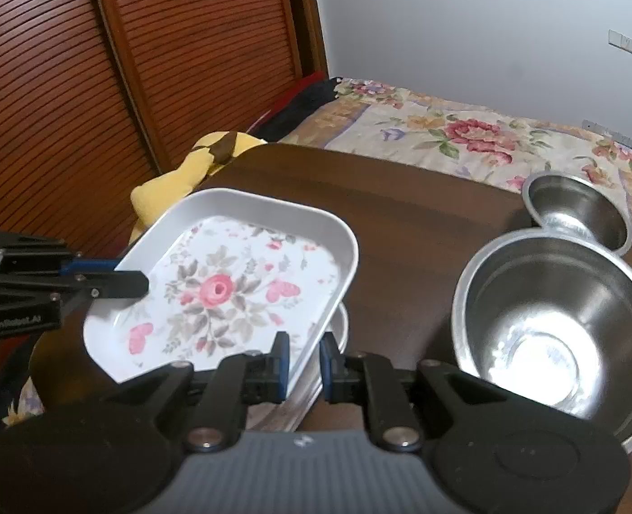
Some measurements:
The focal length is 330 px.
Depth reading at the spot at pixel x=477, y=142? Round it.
around 37 in
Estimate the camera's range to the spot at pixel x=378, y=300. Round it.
around 11 in
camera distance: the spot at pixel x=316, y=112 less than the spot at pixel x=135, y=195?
no
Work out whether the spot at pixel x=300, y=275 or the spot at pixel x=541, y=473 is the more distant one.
the spot at pixel x=300, y=275
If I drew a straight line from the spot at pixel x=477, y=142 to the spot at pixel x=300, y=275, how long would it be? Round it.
around 40 in
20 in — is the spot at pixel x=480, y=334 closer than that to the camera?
yes
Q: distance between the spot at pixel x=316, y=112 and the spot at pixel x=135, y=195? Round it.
around 31 in
